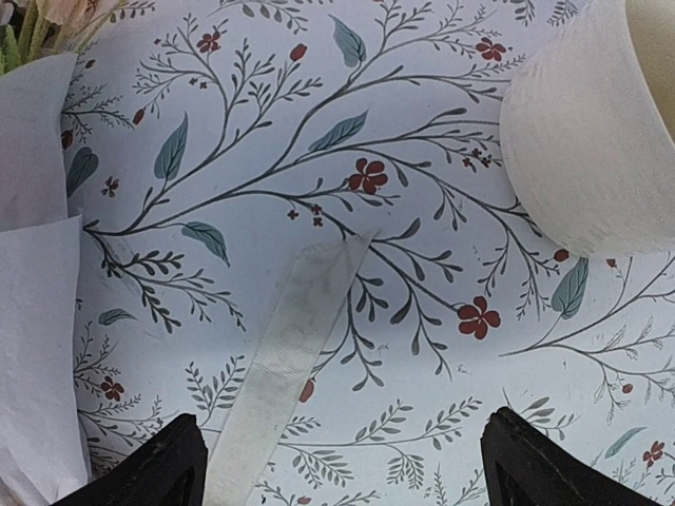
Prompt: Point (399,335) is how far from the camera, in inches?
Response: The camera is 5.7 in from point (399,335).

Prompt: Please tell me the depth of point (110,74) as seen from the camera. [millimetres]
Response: The camera is 154 mm from point (110,74).

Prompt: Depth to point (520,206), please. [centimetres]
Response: Maybe 14.3 cm.

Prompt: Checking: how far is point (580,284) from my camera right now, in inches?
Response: Point (580,284) sits about 5.5 in away.

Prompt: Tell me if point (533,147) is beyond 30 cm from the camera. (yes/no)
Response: no

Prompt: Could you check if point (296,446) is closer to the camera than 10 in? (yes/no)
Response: yes

